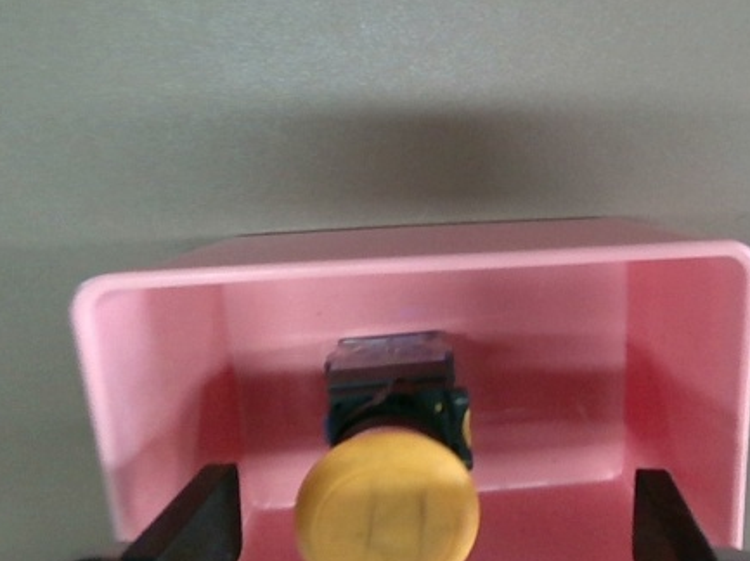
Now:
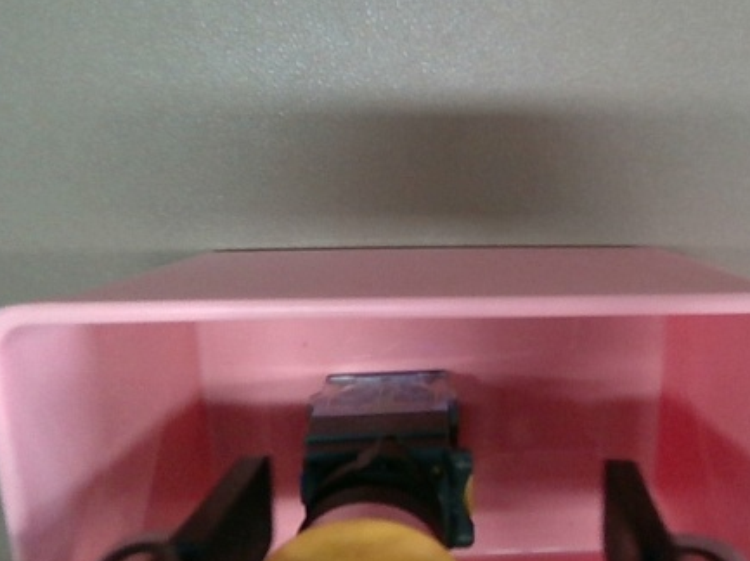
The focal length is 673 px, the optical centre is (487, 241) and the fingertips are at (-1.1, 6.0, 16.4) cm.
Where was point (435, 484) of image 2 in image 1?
[438, 418]
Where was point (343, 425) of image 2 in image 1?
[358, 375]
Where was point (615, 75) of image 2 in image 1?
[575, 72]
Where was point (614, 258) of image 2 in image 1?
[579, 225]
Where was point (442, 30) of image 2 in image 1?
[426, 39]
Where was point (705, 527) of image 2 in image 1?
[664, 450]
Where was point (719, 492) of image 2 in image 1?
[672, 419]
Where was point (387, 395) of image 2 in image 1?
[392, 352]
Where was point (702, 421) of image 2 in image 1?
[655, 358]
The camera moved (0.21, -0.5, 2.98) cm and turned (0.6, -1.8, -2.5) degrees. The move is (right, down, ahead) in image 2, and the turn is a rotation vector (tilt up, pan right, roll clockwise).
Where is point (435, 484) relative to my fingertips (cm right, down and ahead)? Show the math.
In image 1: (438, 418)
Lens distortion: small
Corrected for the turn = (438, 418) rotated by (-0.6, 1.8, 2.5) degrees = (451, 423)
Shift in y = 423 - 484 = -61 px
Pixels from centre = 423 - 241 = 182 px
Depth = (focal length * move down - pixels from centre * move ahead) / shift = (673 * (-0.5) - 182 * 2.98) / (-61) = (-336.5 - 542.36) / (-61) = -878.86 / (-61) = 14.4 cm
Right of the camera = (x - centre x) * depth / focal length = (435 - 487) * 14.4 / 673 = -1.1 cm
Down from the camera = (y - centre y) * depth / focal length = (484 - 241) * 14.4 / 673 = 5.2 cm
Offset = (right, down, depth) - fingertips = (-1.1, 5.2, 14.4) - (-1.1, 6.0, 16.4) = (0.0, -0.8, -2.0) cm
Is that point where the fingertips would close? yes
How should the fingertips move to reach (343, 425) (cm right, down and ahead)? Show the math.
In image 1: (358, 375)
Lens distortion: small
Corrected for the turn = (358, 375) rotated by (-0.6, 1.8, 2.5) degrees = (374, 376)
Shift in y = 376 - 425 = -49 px
Pixels from centre = 376 - 241 = 135 px
Depth = (focal length * move down - pixels from centre * move ahead) / shift = (673 * (-0.5) - 135 * 2.98) / (-49) = (-336.5 - 402.3) / (-49) = -738.8 / (-49) = 15.1 cm
Right of the camera = (x - centre x) * depth / focal length = (343 - 487) * 15.1 / 673 = -3.2 cm
Down from the camera = (y - centre y) * depth / focal length = (425 - 241) * 15.1 / 673 = 4.1 cm
Offset = (right, down, depth) - fingertips = (-3.2, 4.1, 15.1) - (-1.1, 6.0, 16.4) = (-2.1, -1.9, -1.3) cm
Is that point where the fingertips would close? no
